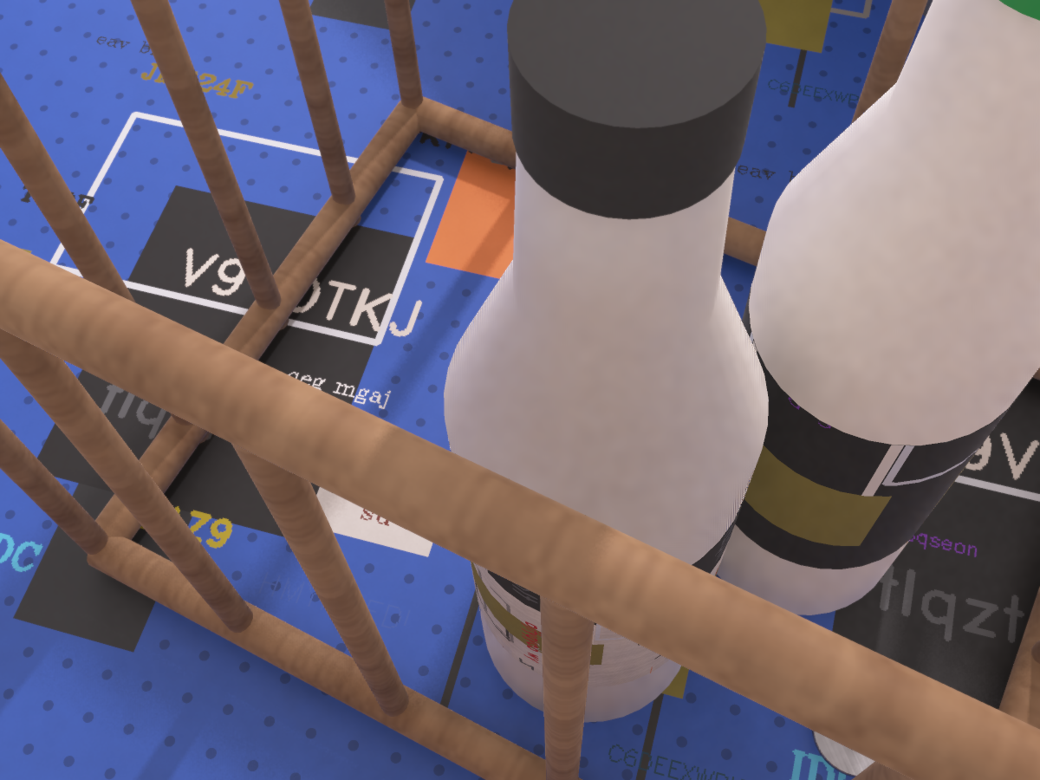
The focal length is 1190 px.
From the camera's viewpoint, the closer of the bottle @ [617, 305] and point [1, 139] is the bottle @ [617, 305].
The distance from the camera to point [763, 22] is 0.138 m.
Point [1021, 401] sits 0.371 m from the camera.
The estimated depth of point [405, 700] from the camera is 0.313 m.
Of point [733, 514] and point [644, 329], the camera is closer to point [644, 329].
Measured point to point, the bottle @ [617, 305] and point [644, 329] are 0.008 m apart.
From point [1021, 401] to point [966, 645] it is 0.083 m.
